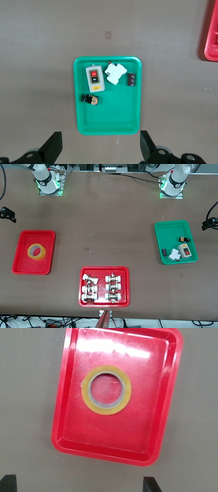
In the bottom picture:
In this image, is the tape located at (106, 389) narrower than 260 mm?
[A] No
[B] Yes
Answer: B
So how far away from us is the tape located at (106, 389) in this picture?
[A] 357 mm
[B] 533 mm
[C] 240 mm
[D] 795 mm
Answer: B
